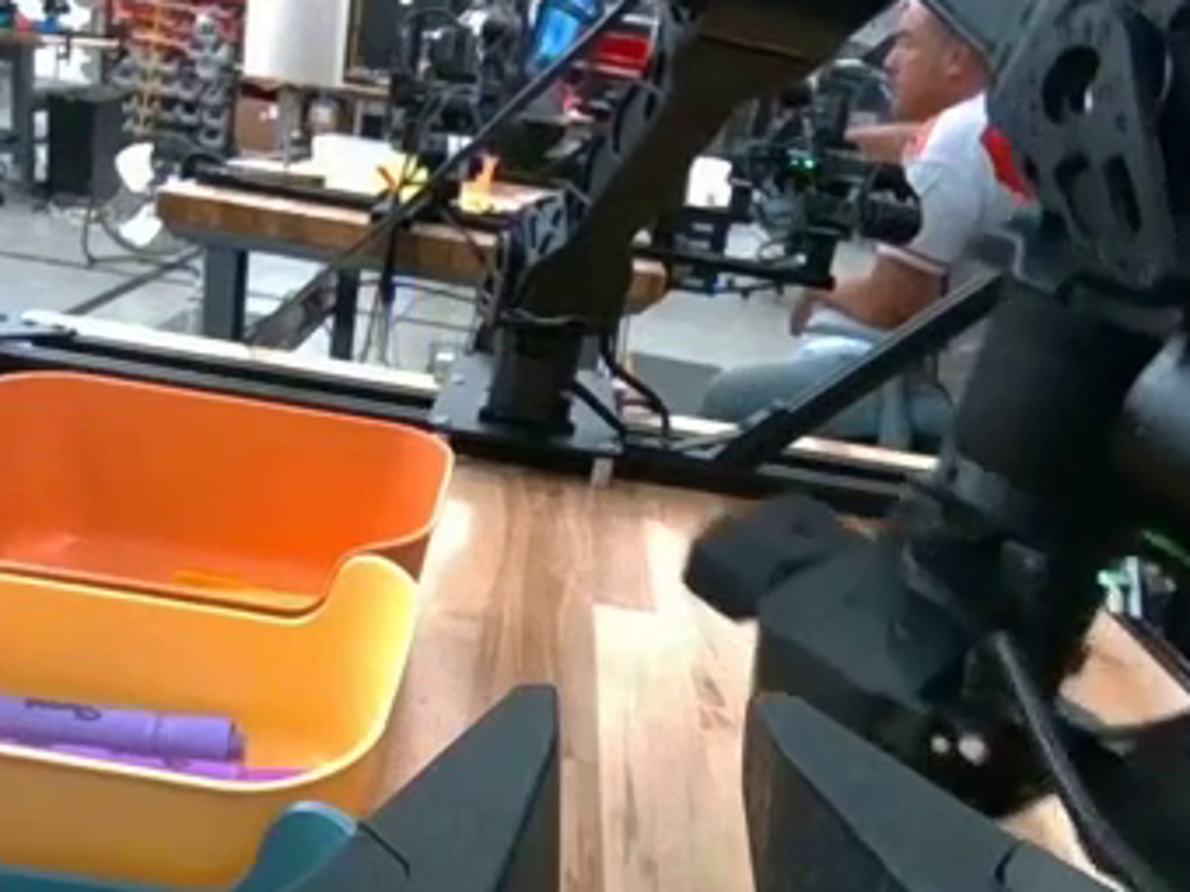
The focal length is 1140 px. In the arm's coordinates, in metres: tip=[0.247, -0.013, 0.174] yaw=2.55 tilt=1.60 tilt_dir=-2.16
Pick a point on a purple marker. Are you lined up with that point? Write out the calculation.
Purple marker: at (61, 725)
Spot straight below the gripper: below the image
Gap right in the image ≈ -0.153 m
Gap up in the image ≈ 0.222 m
Image right, in the arm's axes = (cos(yaw), sin(yaw)) = (cos(2.55), sin(2.55)) = (-0.830, 0.558)
Image up, in the arm's axes = (-sin(yaw), cos(yaw)) = (-0.558, -0.830)
Move = gap right × image right + gap up × image up = -0.153 × (-0.830, 0.558) + 0.222 × (-0.558, -0.830) = (0.003, -0.270) m
New position = tip + move = (0.247, -0.013) + (0.003, -0.270) = (0.250, -0.283) m
Distance to move = √(0.003² + (-0.270)²) = 0.270 m
Lined up (within 0.02 m)? 0.270 ≥ 0.02, so no
